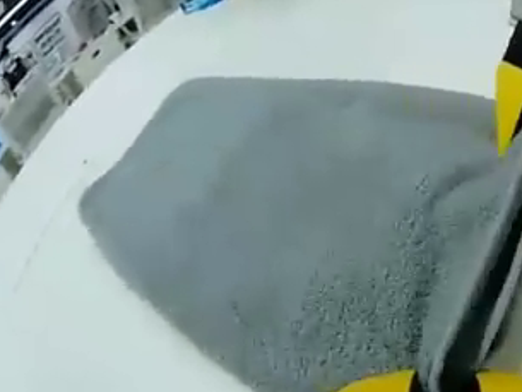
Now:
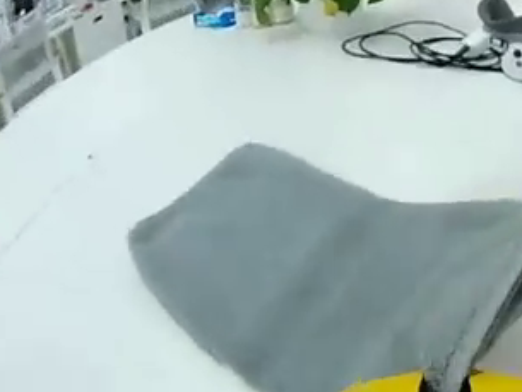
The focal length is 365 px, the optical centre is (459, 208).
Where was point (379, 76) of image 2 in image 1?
out of view
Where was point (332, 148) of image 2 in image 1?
[341, 58]
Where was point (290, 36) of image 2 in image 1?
out of view
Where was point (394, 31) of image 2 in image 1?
out of view
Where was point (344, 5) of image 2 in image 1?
out of view
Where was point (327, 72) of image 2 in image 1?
out of view
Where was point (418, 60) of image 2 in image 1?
out of view
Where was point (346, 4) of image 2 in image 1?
out of view
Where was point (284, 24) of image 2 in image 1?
out of view
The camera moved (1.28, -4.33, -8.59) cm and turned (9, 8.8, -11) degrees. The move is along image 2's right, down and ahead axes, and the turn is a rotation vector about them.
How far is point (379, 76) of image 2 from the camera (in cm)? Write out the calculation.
In image 1: out of view, so can't triangulate
Depth by eye ≈ 52.9 cm
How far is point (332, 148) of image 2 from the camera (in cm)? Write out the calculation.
In image 1: (341, 58)
Lens distortion: too large to triangulate
Depth by eye ≈ 38.0 cm
